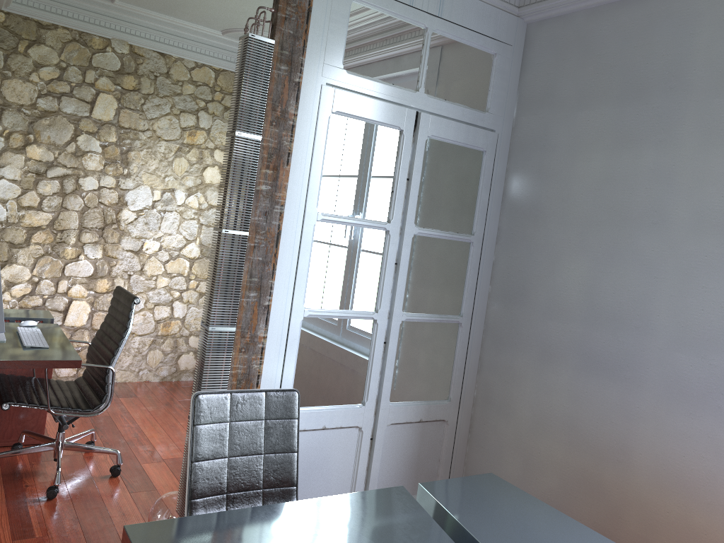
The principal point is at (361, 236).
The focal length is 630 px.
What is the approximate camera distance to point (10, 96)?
4.65 m

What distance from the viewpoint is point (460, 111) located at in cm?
316

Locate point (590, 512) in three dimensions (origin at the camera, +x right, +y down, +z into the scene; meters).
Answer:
(1.00, 1.21, 2.75)

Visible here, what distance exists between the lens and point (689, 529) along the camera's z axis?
2.39m

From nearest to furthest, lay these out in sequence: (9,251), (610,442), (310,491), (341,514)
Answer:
(341,514) → (610,442) → (310,491) → (9,251)

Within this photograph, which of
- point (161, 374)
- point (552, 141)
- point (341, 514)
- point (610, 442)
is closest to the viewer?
point (341, 514)

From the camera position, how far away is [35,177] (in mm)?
4781

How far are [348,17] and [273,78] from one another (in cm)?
47

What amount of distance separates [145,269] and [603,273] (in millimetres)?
3829

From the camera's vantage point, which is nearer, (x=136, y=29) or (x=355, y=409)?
(x=355, y=409)

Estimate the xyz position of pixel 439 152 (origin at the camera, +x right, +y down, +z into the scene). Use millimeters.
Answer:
(387, -421, 3130)

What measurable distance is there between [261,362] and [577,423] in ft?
4.77

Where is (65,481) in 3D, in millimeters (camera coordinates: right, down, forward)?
(-1598, 1318, 3374)

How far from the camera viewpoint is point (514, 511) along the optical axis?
2.20 m

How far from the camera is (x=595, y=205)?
2.89 meters

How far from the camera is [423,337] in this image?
3180 millimetres

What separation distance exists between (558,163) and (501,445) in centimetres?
145

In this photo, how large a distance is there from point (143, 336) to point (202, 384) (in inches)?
121

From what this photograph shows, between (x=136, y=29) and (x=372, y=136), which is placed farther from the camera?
(x=136, y=29)

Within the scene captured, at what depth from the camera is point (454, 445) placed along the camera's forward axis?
3.35 m

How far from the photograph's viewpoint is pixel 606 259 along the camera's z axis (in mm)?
2812

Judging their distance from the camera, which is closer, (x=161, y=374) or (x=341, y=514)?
(x=341, y=514)

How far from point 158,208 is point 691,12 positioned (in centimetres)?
417
